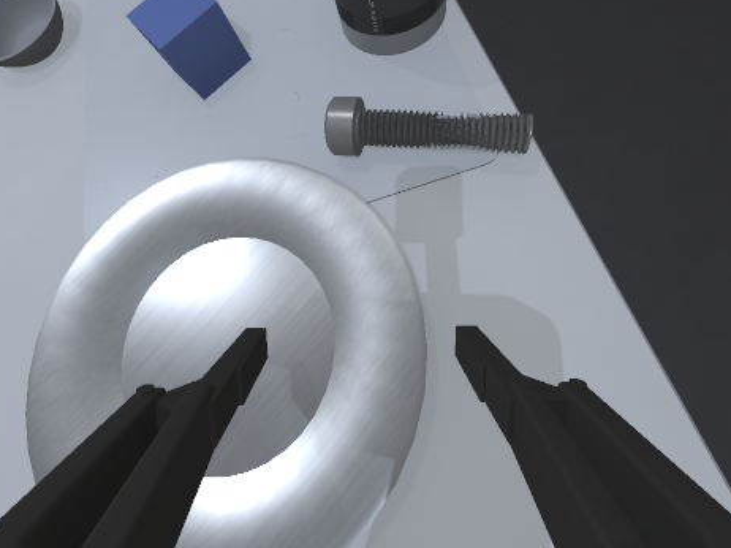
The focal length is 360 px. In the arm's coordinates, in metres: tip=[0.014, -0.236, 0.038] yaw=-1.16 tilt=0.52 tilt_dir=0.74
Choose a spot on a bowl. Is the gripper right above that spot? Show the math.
Bowl: pixel (18, 27)
Where the gripper would land: (367, 343)
Offset right in the picture ≈ -0.291 m
Offset up in the picture ≈ 0.259 m
Picture right, in the arm's axes = (cos(yaw), sin(yaw)) = (cos(-1.16), sin(-1.16)) = (0.399, -0.917)
Picture up, in the arm's axes = (-sin(yaw), cos(yaw)) = (0.917, 0.399)
Move = offset right · picture right + offset up · picture up = -0.291 · (0.399, -0.917) + 0.259 · (0.917, 0.399) = (0.121, 0.370) m
New position = tip + move = (0.014, -0.236) + (0.121, 0.370) = (0.135, 0.134) m
Distance to move = √(0.121² + 0.370²) = 0.389 m
Lined up (within 0.02 m)? 0.389 ≥ 0.02, so no
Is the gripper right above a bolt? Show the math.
Bolt: pixel (420, 129)
Where the gripper would land: (367, 343)
Offset right in the picture ≈ 0.031 m
Offset up in the picture ≈ 0.103 m
Picture right, in the arm's axes = (cos(yaw), sin(yaw)) = (cos(-1.16), sin(-1.16)) = (0.399, -0.917)
Picture up, in the arm's axes = (-sin(yaw), cos(yaw)) = (0.917, 0.399)
Move = offset right · picture right + offset up · picture up = 0.031 · (0.399, -0.917) + 0.103 · (0.917, 0.399) = (0.107, 0.013) m
New position = tip + move = (0.014, -0.236) + (0.107, 0.013) = (0.121, -0.223) m
Distance to move = √(0.107² + 0.013²) = 0.108 m
Lined up (within 0.02 m)? 0.108 ≥ 0.02, so no
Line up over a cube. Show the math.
Cube: pixel (190, 34)
Where the gripper would land: (367, 343)
Offset right in the picture ≈ -0.097 m
Offset up in the picture ≈ 0.174 m
Picture right, in the arm's axes = (cos(yaw), sin(yaw)) = (cos(-1.16), sin(-1.16)) = (0.399, -0.917)
Picture up, in the arm's axes = (-sin(yaw), cos(yaw)) = (0.917, 0.399)
Move = offset right · picture right + offset up · picture up = -0.097 · (0.399, -0.917) + 0.174 · (0.917, 0.399) = (0.121, 0.158) m
New position = tip + move = (0.014, -0.236) + (0.121, 0.158) = (0.135, -0.078) m
Distance to move = √(0.121² + 0.158²) = 0.199 m
Lined up before moving (within 0.02 m)? 0.199 ≥ 0.02, so no
